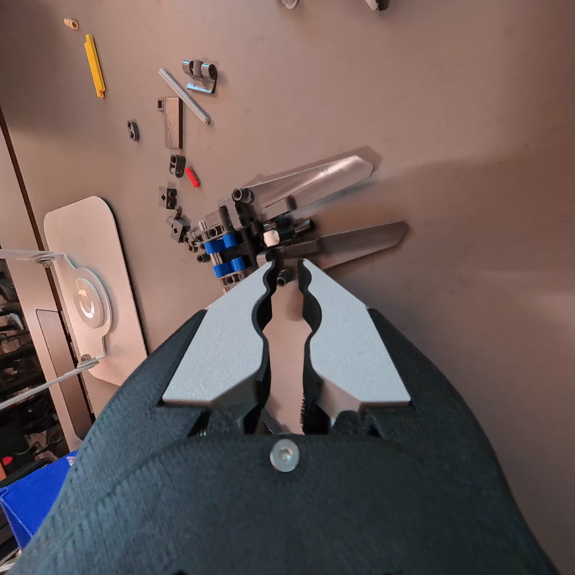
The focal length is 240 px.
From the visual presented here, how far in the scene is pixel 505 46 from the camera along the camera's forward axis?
0.309 ft

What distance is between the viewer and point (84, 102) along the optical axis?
8.80 inches

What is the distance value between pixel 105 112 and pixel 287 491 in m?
0.30

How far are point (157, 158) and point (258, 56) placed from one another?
0.11 meters

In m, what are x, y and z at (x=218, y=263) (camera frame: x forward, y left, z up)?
(0.161, 0.046, 0.016)

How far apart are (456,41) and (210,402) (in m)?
0.16

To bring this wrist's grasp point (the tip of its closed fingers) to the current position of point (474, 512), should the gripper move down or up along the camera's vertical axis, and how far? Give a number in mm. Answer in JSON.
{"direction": "down", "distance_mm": 54}

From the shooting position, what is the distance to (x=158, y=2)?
0.534 ft

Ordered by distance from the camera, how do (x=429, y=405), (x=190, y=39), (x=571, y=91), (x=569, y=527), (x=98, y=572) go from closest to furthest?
(x=98, y=572)
(x=429, y=405)
(x=571, y=91)
(x=569, y=527)
(x=190, y=39)

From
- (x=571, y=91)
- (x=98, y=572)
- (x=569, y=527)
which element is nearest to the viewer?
(x=98, y=572)

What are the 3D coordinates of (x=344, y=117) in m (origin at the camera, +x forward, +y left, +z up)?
(0.126, -0.030, 0.089)

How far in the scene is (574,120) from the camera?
0.09 m

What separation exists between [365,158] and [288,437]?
0.428 ft

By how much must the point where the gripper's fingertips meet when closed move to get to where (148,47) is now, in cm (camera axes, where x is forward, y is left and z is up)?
(2.4, 10.1, 15.9)

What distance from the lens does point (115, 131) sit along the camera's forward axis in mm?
213

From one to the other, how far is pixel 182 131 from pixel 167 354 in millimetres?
175

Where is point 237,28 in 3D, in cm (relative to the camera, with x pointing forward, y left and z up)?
(14.2, 3.0, 15.3)

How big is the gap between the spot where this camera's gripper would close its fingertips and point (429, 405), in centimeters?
10.7

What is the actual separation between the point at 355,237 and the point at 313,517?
4.70 inches

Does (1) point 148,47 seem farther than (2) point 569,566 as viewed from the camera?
Yes

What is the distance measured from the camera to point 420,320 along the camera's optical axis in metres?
0.13

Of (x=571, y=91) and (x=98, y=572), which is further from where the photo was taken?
(x=571, y=91)

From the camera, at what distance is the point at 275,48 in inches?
5.29

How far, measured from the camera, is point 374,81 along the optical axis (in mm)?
117

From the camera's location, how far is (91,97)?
0.22 metres

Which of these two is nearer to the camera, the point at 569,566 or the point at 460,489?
the point at 460,489

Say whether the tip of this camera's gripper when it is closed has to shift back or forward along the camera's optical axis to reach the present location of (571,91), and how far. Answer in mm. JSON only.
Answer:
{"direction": "back", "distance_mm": 63}
